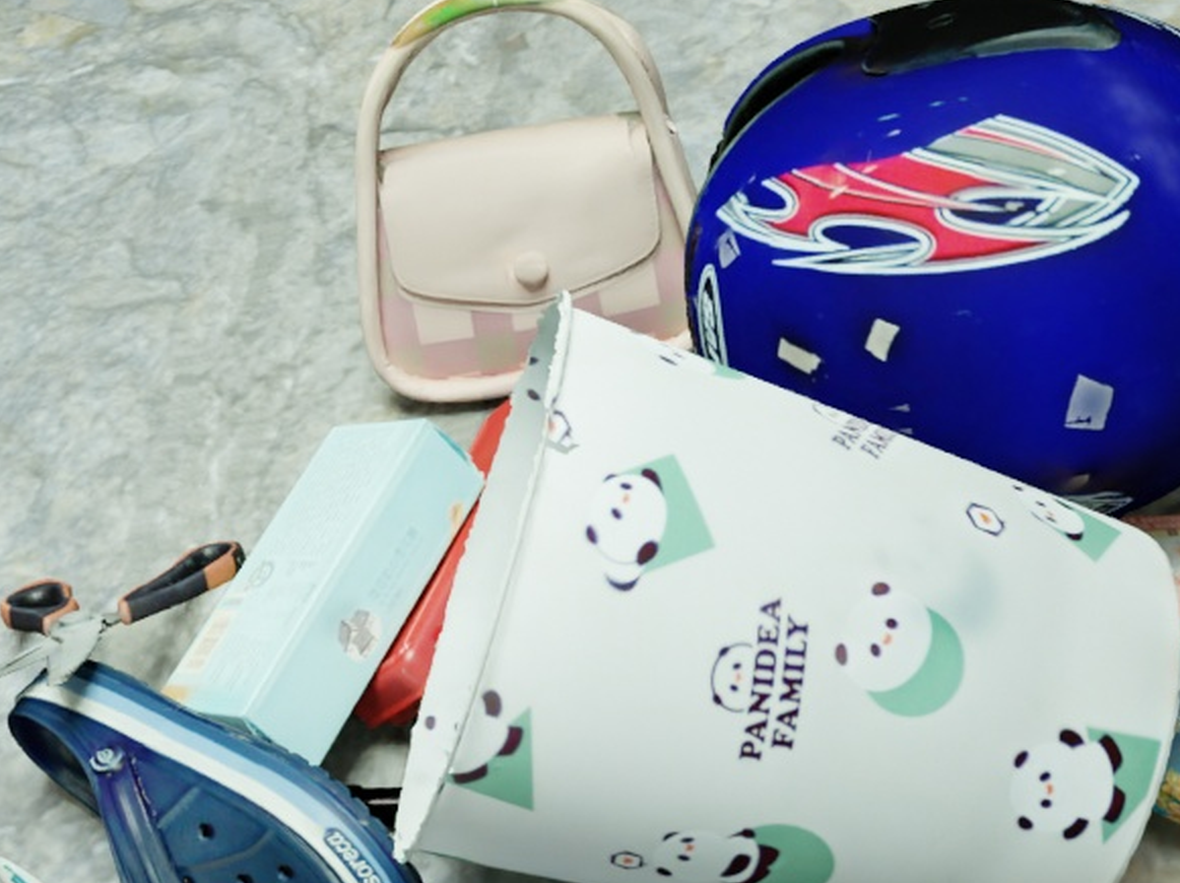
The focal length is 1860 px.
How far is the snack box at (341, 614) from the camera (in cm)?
87.1
